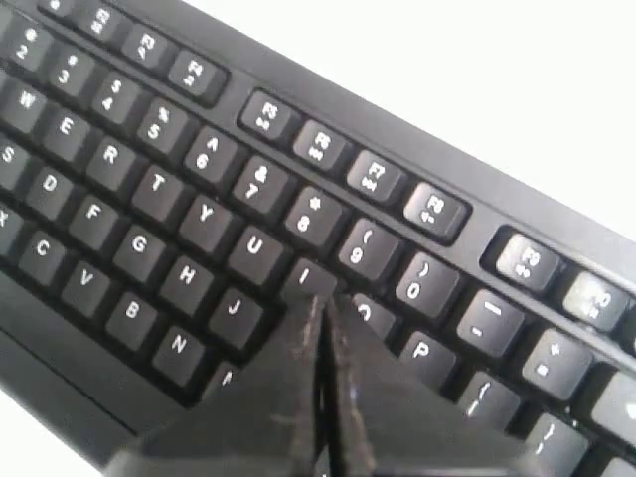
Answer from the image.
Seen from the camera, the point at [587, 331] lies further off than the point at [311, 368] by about 5 cm.
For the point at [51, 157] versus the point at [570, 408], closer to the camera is the point at [570, 408].
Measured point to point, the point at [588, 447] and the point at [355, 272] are 7 cm apart.
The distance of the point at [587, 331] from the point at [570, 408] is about 2 cm.
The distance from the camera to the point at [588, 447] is 13 cm.
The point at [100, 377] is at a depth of 16 cm.
